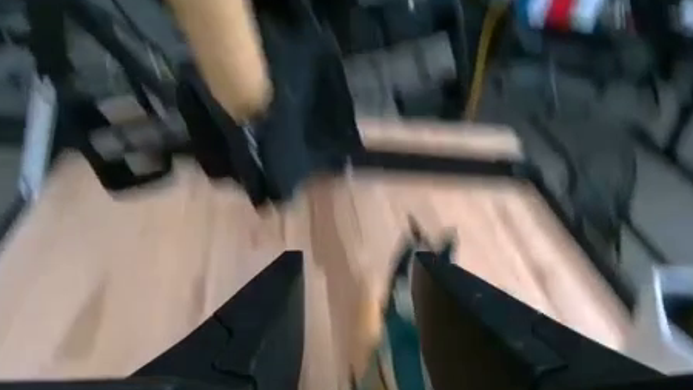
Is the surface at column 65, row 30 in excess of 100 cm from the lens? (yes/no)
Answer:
no
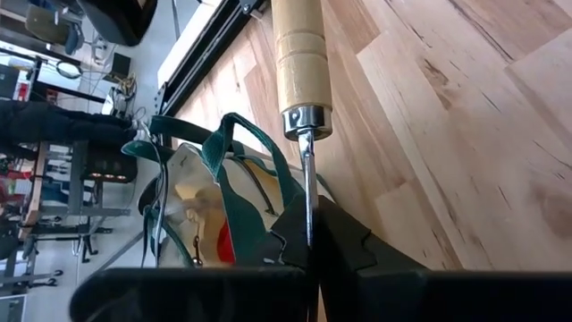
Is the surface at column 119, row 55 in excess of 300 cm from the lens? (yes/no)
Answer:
yes
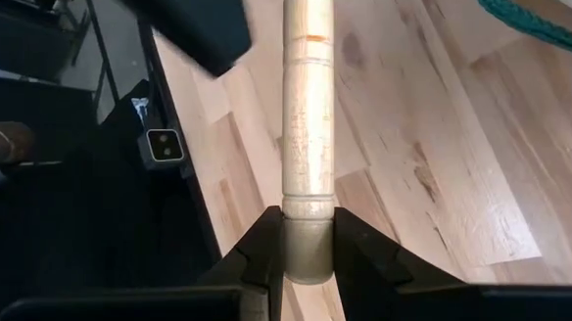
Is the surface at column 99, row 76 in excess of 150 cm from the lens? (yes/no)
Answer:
yes
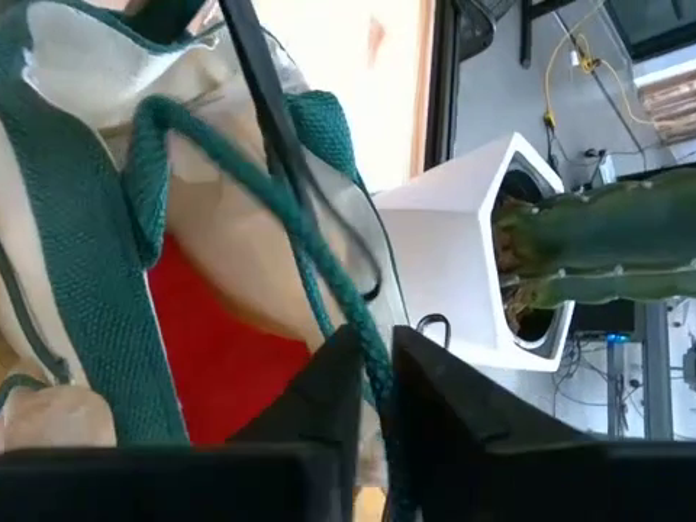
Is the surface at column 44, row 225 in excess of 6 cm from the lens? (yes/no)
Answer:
yes
